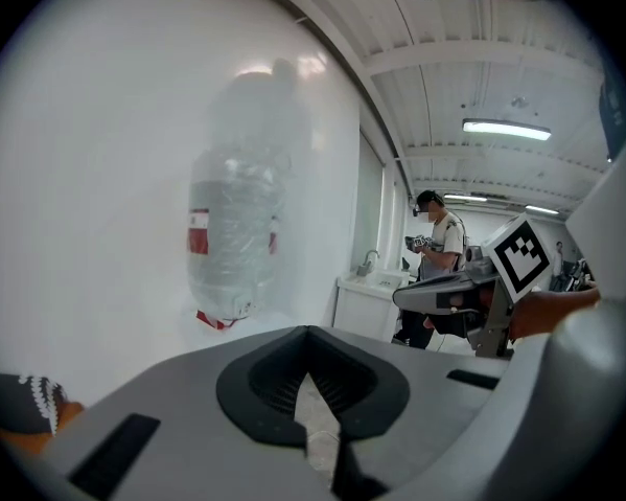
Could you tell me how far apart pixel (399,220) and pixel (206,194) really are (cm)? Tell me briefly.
The straight-line distance between pixel (399,220) and pixel (206,194) is 403cm.
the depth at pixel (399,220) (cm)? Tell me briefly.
Measured from the camera, pixel (399,220) is 353cm away.
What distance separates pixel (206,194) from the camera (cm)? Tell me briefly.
Pixel (206,194) is at a depth of 29cm.
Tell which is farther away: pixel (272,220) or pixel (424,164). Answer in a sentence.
Comparing how far pixel (272,220) and pixel (424,164) are from the camera, the farther is pixel (424,164).
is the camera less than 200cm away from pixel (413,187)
No
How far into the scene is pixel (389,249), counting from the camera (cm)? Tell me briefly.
The camera depth at pixel (389,249) is 293cm.
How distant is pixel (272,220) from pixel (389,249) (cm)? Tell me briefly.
A string stretched from pixel (389,249) to pixel (272,220) would measure 300cm.
